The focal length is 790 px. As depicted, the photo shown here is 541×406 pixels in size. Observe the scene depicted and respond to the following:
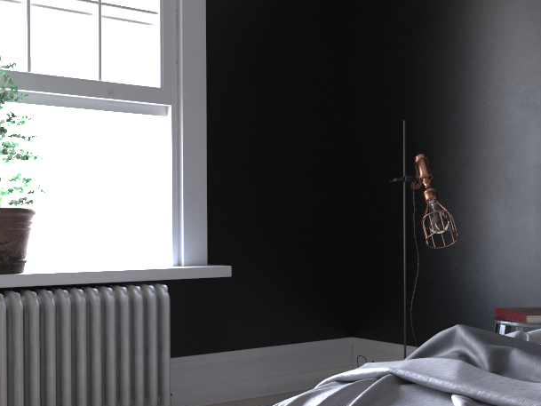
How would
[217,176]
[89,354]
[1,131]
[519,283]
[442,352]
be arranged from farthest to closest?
1. [217,176]
2. [519,283]
3. [89,354]
4. [1,131]
5. [442,352]

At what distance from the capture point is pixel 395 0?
221 inches

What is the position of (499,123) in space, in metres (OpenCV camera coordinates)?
(1.40, -0.48, 4.93)

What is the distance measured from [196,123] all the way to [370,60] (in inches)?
61.8

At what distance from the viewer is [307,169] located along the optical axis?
5661 millimetres

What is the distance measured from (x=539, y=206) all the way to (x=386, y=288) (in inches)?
52.3

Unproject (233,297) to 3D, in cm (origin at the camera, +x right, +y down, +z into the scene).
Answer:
(-25, 63, 522)

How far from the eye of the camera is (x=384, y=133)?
5684mm

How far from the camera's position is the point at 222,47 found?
5228mm

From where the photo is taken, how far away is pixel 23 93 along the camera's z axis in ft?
14.2

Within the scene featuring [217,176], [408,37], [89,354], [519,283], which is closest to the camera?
[89,354]

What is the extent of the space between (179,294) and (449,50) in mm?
2360

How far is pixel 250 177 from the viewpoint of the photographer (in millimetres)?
5339

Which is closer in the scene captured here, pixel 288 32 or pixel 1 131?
pixel 1 131

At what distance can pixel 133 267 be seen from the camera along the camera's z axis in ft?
15.2

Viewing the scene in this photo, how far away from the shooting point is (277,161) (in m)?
5.49

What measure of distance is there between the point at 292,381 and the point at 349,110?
2.03 metres

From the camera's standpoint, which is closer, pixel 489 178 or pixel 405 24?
pixel 489 178

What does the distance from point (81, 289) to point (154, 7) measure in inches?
69.5

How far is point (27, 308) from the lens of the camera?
4.03 metres

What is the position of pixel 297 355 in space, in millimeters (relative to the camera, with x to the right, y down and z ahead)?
(188, 1078, 5522)

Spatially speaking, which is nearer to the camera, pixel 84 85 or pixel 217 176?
pixel 84 85

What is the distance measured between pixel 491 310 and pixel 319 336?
130cm
